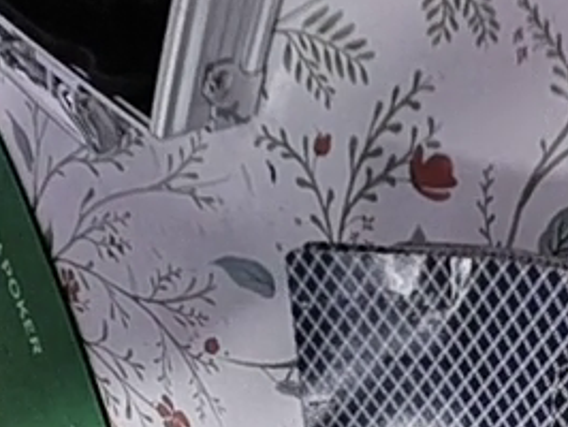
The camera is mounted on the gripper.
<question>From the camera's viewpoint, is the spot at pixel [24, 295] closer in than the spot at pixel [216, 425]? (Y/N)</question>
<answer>N</answer>
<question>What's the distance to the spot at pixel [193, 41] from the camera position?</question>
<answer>16.4 centimetres</answer>
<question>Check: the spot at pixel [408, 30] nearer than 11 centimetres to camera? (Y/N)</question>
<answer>N</answer>
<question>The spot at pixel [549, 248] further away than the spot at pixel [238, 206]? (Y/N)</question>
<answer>N</answer>
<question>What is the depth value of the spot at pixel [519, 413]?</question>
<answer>12.7 centimetres</answer>
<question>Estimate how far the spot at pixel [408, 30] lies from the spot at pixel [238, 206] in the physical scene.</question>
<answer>7.7 centimetres</answer>
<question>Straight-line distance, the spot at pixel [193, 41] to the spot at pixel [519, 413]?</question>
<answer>10.7 centimetres</answer>
